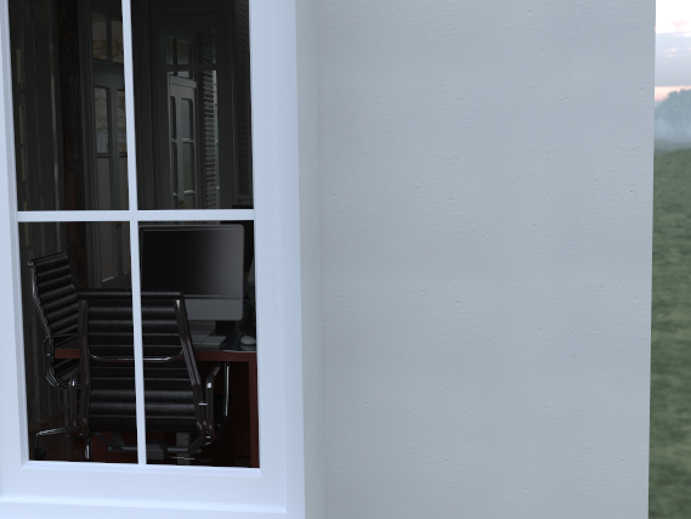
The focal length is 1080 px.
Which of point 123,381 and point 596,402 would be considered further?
point 123,381

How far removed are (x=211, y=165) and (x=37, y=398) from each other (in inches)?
158

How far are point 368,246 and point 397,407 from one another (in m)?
0.36

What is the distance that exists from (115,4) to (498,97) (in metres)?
5.56

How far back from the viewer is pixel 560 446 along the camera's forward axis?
2.34 meters

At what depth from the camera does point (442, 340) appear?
2351mm

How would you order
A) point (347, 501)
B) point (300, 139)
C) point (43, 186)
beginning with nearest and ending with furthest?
point (300, 139), point (347, 501), point (43, 186)

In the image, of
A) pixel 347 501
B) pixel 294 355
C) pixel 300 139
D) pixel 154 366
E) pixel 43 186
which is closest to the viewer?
pixel 300 139

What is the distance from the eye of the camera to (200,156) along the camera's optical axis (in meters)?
9.48

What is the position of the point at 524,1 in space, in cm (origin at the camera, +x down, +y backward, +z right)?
(-54, -226, 37)

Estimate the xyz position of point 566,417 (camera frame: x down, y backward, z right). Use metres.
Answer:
(0.34, -2.33, 0.47)

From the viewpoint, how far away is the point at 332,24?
2313 millimetres

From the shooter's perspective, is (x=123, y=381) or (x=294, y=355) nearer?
(x=294, y=355)

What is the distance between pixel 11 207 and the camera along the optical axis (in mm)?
2334

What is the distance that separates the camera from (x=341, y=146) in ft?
7.67

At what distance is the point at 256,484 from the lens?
2317 mm

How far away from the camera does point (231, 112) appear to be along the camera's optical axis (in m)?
7.92

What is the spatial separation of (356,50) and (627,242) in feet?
2.30

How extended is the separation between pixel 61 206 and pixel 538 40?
4.65m

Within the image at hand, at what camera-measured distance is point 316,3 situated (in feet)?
7.56

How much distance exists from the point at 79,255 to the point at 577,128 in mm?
4803

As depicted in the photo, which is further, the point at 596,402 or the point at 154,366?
the point at 154,366

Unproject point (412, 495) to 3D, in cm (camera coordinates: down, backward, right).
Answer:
(52, -240, 15)
